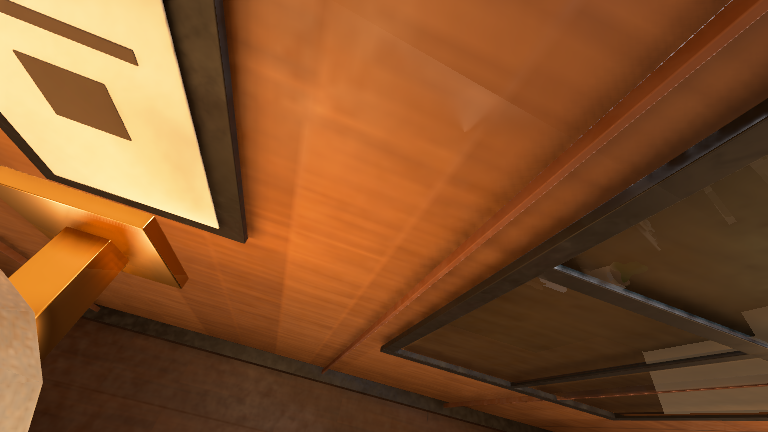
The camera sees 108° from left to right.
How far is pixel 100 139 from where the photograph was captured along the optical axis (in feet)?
1.518

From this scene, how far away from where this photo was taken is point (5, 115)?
46.1 cm

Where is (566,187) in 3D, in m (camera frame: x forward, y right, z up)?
(0.412, 0.266, 0.041)

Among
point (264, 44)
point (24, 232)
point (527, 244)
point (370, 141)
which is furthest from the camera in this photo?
point (24, 232)

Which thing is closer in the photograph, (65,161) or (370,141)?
(370,141)

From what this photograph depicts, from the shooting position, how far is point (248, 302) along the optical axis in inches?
44.07

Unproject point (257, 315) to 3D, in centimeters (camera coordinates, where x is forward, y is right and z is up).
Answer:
(123.8, -55.3, -43.5)

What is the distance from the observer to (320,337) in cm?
132.3

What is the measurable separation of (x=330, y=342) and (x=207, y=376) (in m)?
1.012

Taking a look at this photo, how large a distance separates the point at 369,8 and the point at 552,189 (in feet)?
1.121

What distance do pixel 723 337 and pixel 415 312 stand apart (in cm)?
66.1

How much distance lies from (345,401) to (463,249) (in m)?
1.886

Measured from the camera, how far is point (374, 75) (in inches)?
13.39

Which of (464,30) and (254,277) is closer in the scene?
(464,30)

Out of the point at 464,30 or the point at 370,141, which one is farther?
the point at 370,141

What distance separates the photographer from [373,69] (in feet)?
1.098

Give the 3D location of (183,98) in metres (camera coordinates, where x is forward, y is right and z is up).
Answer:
(0.368, -0.261, 0.153)

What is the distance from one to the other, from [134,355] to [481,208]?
2243 mm

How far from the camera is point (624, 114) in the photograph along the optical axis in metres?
0.285

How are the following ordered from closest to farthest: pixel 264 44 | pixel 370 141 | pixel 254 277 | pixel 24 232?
pixel 264 44
pixel 370 141
pixel 254 277
pixel 24 232

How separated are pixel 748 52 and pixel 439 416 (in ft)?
7.901

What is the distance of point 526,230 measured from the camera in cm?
49.8

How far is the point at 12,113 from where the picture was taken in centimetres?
45.4
